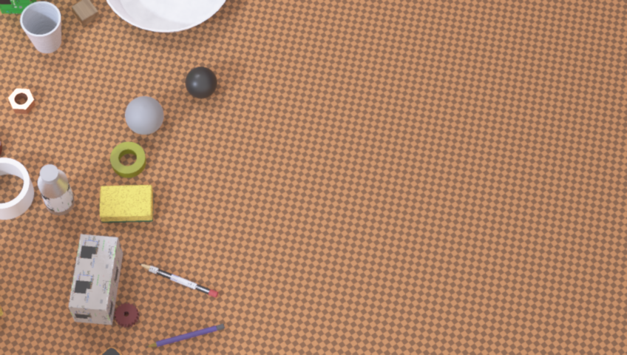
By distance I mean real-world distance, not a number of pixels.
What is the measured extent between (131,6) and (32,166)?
1.160 ft

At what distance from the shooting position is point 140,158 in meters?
2.584

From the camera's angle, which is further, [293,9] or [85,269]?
[293,9]

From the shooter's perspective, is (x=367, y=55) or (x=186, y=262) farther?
(x=367, y=55)

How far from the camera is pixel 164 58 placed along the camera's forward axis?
2.685 meters

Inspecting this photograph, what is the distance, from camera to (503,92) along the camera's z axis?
104.76 inches

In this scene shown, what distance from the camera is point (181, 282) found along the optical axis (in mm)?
2504

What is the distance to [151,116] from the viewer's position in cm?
257.3

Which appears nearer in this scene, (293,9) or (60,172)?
(60,172)

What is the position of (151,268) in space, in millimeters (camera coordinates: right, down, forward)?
(-270, 151, 2512)

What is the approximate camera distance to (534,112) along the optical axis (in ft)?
8.676

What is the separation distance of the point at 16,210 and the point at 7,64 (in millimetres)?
296

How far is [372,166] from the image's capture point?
2.600 metres

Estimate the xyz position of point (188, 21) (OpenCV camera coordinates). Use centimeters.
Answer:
(-22.5, -28.1, 271.2)

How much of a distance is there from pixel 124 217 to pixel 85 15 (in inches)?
15.85

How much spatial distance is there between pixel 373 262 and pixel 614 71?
1.865 feet

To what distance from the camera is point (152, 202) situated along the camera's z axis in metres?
2.557

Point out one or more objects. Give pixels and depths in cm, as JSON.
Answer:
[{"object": "box", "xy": [95, 279], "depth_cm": 243.3}, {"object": "pencil", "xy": [180, 280], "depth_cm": 250.3}]
